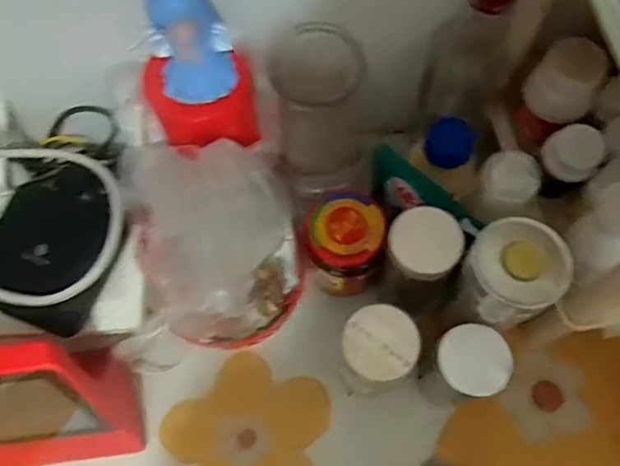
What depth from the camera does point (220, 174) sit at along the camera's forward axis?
40.8 centimetres

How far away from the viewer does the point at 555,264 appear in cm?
40.7

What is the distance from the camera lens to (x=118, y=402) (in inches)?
21.28

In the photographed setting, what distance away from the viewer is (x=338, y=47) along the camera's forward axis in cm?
41.7

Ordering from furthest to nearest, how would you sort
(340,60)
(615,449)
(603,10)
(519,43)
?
(615,449), (519,43), (340,60), (603,10)

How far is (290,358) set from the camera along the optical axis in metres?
0.560

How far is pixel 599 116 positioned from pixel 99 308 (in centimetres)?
45.9

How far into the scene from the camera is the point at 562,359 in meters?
0.546

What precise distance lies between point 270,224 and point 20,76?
39.0 cm

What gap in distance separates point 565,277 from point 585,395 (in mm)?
197

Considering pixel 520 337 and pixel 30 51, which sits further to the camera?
pixel 30 51

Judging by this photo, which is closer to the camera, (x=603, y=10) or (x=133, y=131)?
(x=603, y=10)

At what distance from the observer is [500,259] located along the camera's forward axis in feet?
1.333

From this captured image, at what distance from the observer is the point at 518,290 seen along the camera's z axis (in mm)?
398

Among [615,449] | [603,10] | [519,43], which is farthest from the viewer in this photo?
[615,449]

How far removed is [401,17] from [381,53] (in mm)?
38

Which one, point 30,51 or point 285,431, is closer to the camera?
point 285,431

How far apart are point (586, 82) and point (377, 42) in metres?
0.183

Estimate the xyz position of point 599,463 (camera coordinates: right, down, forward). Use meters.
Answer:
(0.269, 0.214, 0.525)

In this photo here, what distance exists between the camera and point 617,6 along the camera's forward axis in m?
0.343

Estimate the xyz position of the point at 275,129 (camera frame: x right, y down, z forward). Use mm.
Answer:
(-29, -85, 467)

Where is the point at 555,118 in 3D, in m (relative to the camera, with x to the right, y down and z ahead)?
(0.215, -0.100, 0.495)

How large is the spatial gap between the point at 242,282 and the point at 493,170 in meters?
0.207
